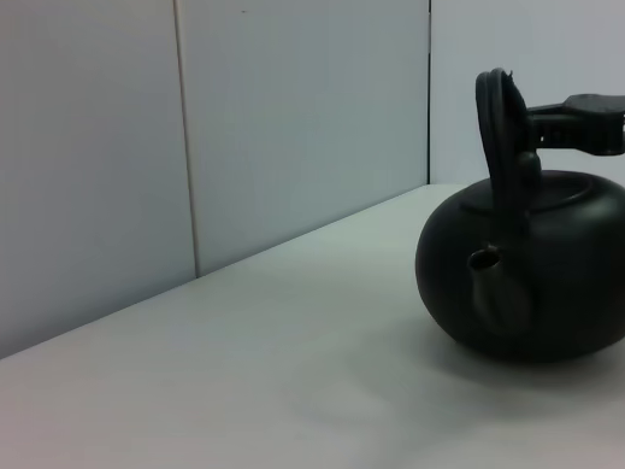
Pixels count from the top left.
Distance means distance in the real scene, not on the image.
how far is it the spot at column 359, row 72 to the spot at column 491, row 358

40.5cm

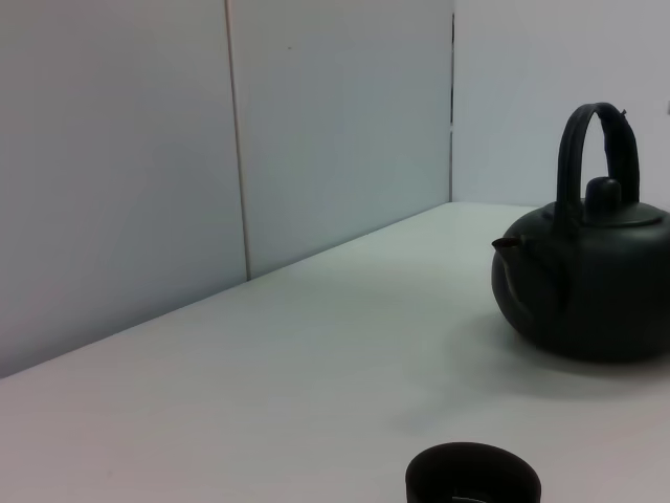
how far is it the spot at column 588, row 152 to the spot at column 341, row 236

33.2cm

